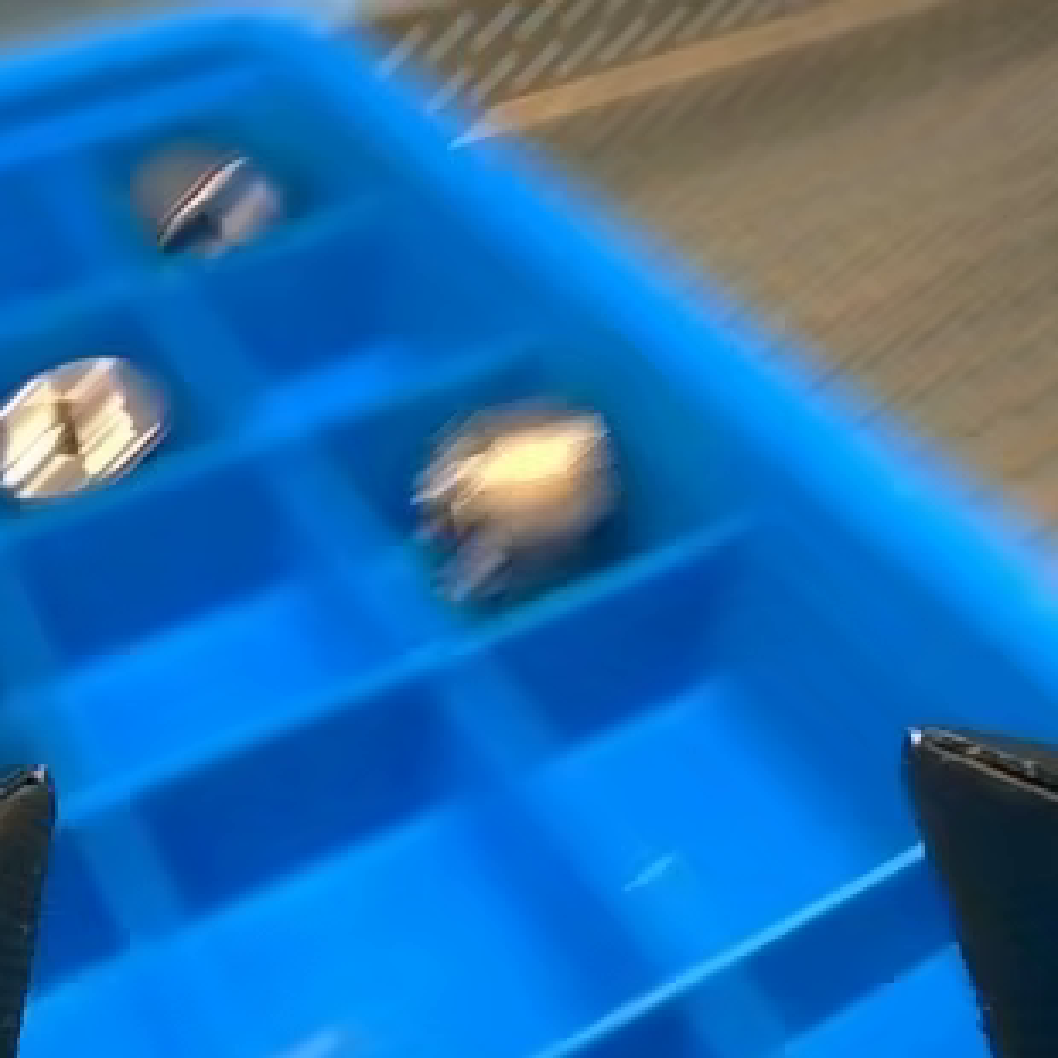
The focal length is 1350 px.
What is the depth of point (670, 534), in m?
0.225
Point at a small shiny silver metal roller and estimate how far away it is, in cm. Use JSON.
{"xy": [520, 482], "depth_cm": 22.2}
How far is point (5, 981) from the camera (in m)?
0.091
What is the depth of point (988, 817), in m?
0.092
